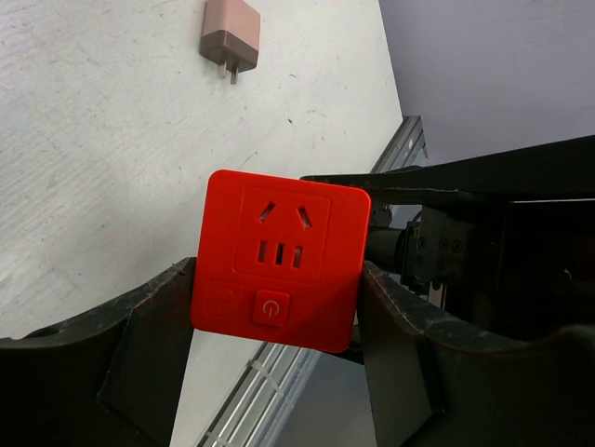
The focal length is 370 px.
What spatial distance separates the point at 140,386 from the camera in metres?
0.091

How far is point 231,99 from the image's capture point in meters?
0.310

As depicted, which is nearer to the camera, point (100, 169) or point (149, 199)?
point (100, 169)

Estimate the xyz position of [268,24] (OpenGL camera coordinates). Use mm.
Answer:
(-21, 188, -337)

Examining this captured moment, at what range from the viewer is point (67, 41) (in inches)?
8.17

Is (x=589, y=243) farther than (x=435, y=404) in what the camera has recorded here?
Yes

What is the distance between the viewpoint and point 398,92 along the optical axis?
2.109 ft

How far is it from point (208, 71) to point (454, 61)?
0.442 m

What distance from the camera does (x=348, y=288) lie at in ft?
0.421

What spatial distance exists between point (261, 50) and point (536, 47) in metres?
0.414

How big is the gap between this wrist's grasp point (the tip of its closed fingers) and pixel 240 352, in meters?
0.230

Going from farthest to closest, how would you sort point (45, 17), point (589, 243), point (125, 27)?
point (125, 27), point (45, 17), point (589, 243)

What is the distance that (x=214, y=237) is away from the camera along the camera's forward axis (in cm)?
12.9

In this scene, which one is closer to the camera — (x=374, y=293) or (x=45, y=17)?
(x=374, y=293)

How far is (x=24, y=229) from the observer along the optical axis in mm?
200

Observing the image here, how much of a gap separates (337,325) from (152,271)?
18.1 cm

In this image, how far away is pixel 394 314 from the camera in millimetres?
90

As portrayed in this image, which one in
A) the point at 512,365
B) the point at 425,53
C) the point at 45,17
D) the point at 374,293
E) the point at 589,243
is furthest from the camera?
the point at 425,53

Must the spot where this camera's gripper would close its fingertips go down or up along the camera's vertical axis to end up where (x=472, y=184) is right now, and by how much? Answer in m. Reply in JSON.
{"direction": "up", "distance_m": 0.033}

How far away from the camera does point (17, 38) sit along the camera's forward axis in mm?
189

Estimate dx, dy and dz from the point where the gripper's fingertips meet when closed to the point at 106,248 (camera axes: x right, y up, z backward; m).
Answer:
(-0.115, 0.003, -0.088)

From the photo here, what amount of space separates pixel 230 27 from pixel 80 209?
0.549 feet

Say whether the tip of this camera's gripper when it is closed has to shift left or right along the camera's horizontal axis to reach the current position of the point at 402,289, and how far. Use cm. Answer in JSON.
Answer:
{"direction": "right", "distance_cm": 3.8}

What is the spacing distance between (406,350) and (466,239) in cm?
11.1

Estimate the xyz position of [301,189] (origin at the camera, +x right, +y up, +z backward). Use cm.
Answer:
(0.4, 1.3, -12.9)

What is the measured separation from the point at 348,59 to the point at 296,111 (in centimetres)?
13.2

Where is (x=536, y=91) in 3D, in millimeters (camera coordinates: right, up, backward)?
(368, 202, -539)
